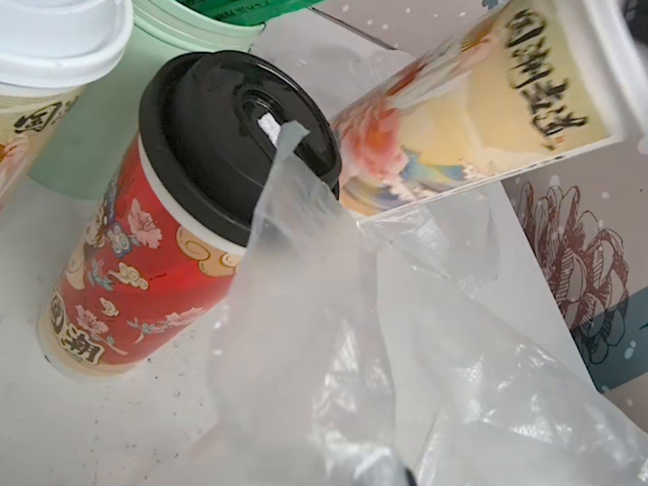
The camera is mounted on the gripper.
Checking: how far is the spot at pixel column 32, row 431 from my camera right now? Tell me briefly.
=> The spot at pixel column 32, row 431 is at a depth of 295 mm.
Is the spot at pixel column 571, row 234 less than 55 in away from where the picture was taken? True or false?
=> true
